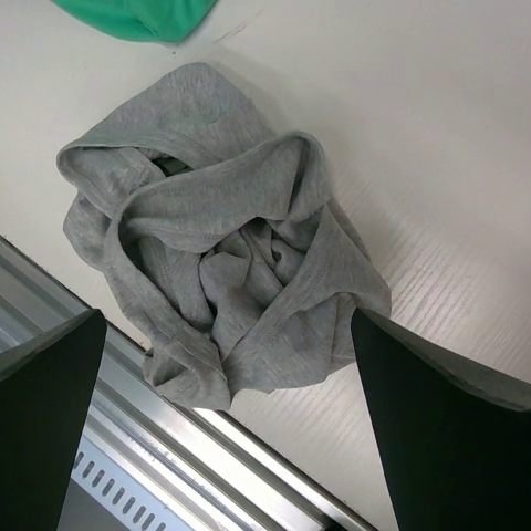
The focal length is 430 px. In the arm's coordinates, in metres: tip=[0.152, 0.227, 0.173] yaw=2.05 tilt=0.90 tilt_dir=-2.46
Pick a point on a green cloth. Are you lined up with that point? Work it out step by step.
Green cloth: at (168, 21)
Where the gripper would land if lowered straight down: (273, 300)
Offset right in the image ~ -0.079 m
Offset up in the image ~ 0.192 m
Image right, in the arm's axes = (cos(yaw), sin(yaw)) = (cos(2.05), sin(2.05)) = (-0.461, 0.887)
Image up, in the arm's axes = (-sin(yaw), cos(yaw)) = (-0.887, -0.461)
Move = offset right * image right + offset up * image up = -0.079 * (-0.461, 0.887) + 0.192 * (-0.887, -0.461) = (-0.134, -0.159) m
New position = tip + move = (0.152, 0.227) + (-0.134, -0.159) = (0.018, 0.068) m
Length of the move = sqrt((-0.134)**2 + (-0.159)**2) = 0.208 m
Lined up (within 0.02 m)? 0.208 >= 0.02, so no
